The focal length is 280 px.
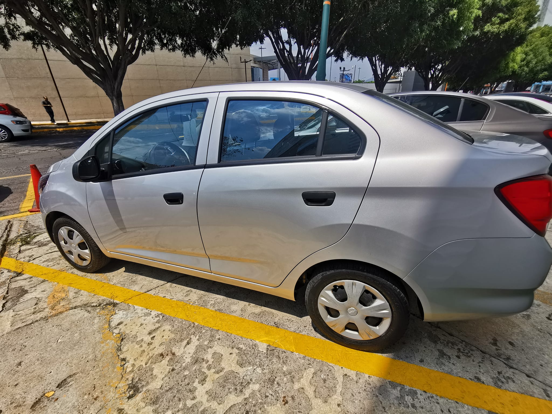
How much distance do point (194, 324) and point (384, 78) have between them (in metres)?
21.2

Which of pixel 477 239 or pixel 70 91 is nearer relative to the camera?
pixel 477 239

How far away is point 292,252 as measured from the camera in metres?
1.77

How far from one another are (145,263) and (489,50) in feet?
82.1

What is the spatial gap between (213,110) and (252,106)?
0.28 metres

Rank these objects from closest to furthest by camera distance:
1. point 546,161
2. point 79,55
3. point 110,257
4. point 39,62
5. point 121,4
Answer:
point 546,161 → point 110,257 → point 121,4 → point 79,55 → point 39,62

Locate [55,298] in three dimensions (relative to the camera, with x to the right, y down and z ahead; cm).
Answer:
(-196, 82, 247)

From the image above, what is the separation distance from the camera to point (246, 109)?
6.22ft

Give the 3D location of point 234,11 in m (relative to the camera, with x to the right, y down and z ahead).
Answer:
(-1.46, -6.95, 9.88)

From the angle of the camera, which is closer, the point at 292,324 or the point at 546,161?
the point at 546,161

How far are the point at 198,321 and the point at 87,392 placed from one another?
77 centimetres

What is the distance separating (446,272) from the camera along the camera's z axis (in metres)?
1.46

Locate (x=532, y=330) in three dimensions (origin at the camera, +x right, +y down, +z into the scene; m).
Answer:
(1.85, 0.89, 2.01)

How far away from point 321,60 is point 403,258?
7.92 meters

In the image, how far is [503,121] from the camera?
428cm

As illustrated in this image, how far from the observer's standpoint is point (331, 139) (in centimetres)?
163

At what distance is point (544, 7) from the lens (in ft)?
113

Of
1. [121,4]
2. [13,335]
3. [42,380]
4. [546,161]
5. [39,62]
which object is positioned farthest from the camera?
[39,62]

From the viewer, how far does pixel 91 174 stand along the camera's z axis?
7.15ft

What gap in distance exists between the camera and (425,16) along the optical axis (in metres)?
11.1

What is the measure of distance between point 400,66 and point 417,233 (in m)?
21.4

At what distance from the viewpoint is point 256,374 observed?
5.75 ft

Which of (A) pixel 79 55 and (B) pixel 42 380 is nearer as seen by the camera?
(B) pixel 42 380
